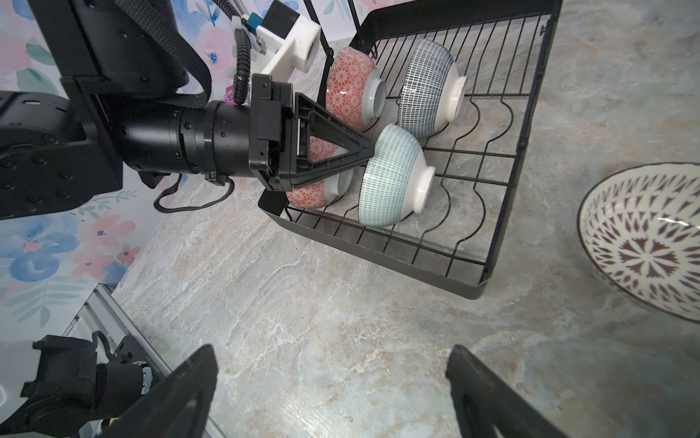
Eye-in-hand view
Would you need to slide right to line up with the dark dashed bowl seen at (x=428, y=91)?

yes

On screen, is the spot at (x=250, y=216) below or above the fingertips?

In the photo, the spot at (x=250, y=216) is above the fingertips.

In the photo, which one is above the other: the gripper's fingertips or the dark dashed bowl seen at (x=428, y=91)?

In the photo, the dark dashed bowl seen at (x=428, y=91) is above the gripper's fingertips.

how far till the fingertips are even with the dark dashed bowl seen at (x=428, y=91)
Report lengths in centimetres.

About 25.1 cm.

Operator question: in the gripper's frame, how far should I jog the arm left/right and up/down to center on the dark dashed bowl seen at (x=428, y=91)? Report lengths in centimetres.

Move the gripper 10.5 cm right and 8.5 cm up.

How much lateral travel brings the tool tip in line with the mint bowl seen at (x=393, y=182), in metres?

That's 0.058 m right.

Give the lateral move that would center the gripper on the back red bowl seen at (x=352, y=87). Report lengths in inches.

Roughly 0.8 in right.

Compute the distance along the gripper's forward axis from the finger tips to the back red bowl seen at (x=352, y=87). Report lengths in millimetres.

308 mm forward.

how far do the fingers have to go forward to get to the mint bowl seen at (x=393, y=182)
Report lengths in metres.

Approx. 0.175 m.

